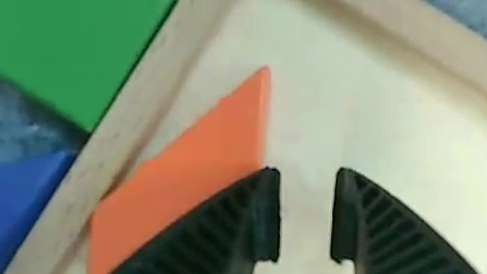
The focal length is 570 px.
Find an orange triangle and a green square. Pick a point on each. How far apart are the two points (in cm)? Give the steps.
Orange triangle: at (220, 150), depth ≈ 12.6 cm
Green square: at (69, 19), depth ≈ 12.8 cm
Difference in the image plane ≈ 4.4 cm
Depth difference = 12.8 - 12.6 = 0.2 cm
Straight-line distance = √(difference in the image plane² + depth difference²) = √(4.4² + 0.2²) = 4.4 cm
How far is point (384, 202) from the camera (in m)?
0.11
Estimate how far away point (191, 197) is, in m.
0.12
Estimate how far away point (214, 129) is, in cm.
12.6
